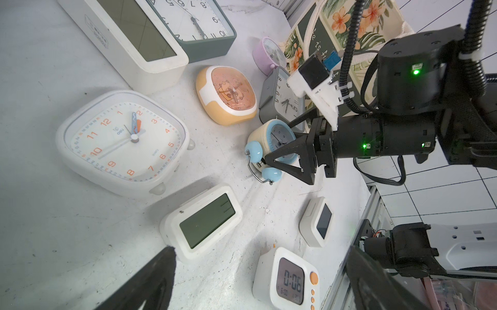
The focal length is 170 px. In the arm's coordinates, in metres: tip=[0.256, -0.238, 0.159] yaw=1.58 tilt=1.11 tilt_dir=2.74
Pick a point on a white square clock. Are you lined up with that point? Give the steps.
White square clock: pixel (121, 139)
Spot straight below the gripper: (184, 254)
Error right in the picture ≈ -0.080 m
Error up in the picture ≈ 0.093 m
Picture right, in the arm's axes = (cos(yaw), sin(yaw)) = (cos(1.58), sin(1.58)) = (-0.009, 1.000)
Picture up, in the arm's axes = (-sin(yaw), cos(yaw)) = (-1.000, -0.009)
Move = error right × picture right + error up × picture up = -0.080 × (-0.009, 1.000) + 0.093 × (-1.000, -0.009) = (-0.092, -0.081) m
New position = tip + move = (0.256, -0.238) + (-0.092, -0.081) = (0.164, -0.319) m
Length of the move = √((-0.092)² + (-0.081)²) = 0.123 m
Lined up (within 0.02 m)? 0.123 ≥ 0.02, so no
